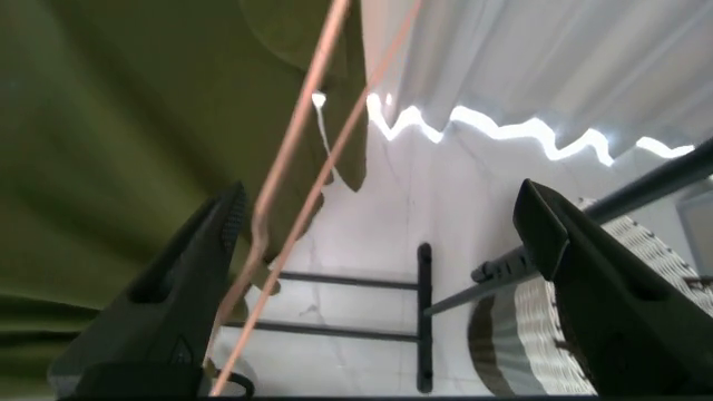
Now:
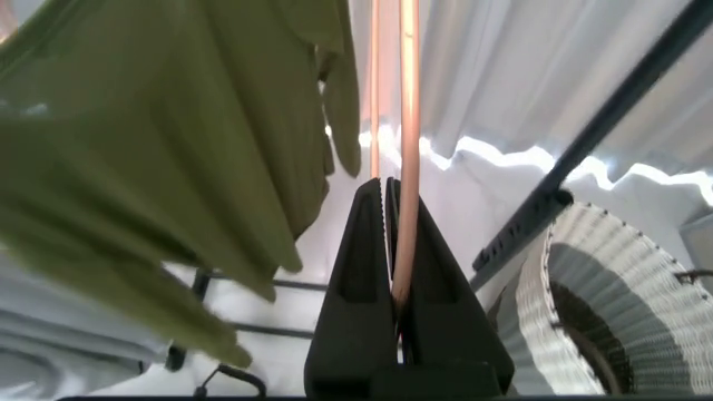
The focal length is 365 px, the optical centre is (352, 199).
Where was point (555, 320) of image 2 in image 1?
[560, 339]
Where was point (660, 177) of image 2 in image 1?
[662, 150]
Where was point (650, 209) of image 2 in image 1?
hidden
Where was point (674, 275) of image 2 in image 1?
[684, 279]
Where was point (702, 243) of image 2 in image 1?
[699, 221]
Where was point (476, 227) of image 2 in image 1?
[469, 207]
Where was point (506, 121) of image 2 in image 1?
[506, 91]
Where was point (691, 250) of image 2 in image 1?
[688, 230]
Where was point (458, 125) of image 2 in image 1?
[454, 95]
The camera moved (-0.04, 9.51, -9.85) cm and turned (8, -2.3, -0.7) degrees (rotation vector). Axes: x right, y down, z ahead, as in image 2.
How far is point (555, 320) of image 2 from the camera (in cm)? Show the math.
Same point in image 1: (560, 339)
Lens distortion: small
Without the rotation = (560, 339) rotated by (-8, 2.3, 0.7) degrees = (593, 409)
Disparity in y = 409 − 320 = 89 px
Pixels from centre = 409 − 199 = 210 px
Depth = (focal length × move down − pixels from centre × move ahead) / disparity = (365 × 9.51 − 210 × (-9.85)) / 89 = (3471.15 − (-2068.5)) / 89 = 5539.65 / 89 = 62.2 cm
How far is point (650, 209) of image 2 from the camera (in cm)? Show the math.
Same point in image 1: hidden, so can't triangulate
Depth by eye ≈ 127.5 cm
